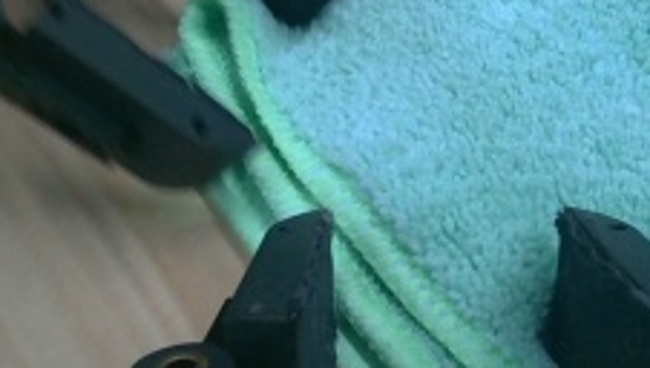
the point at <73, 156> distance from lens = 6 inches.
depth reading for the towel at <619, 64> = 4 inches.
the point at <291, 294> or the point at <404, 162> in front = The point at <291, 294>.
the point at <271, 84> z-depth = 5 inches.
depth at the point at <93, 35> = 4 inches.
distance from the point at <93, 35> to the towel at <619, 64> = 4 inches.
distance between the point at <352, 288> and the point at <291, 294> = 1 inch.
the point at <352, 288> observed depth = 4 inches.
